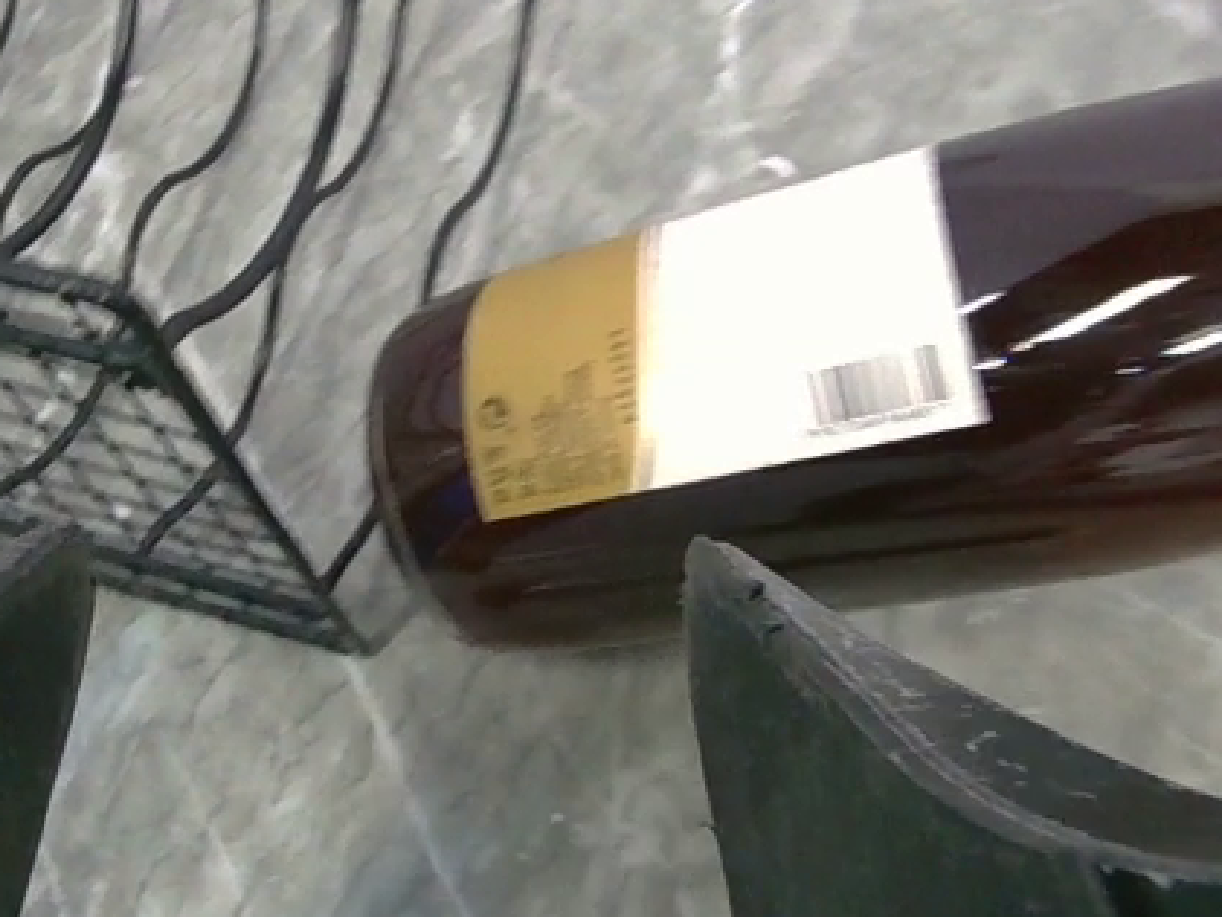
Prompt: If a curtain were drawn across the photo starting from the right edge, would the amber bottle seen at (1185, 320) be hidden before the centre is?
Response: yes

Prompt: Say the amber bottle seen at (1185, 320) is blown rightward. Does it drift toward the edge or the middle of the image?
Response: the edge

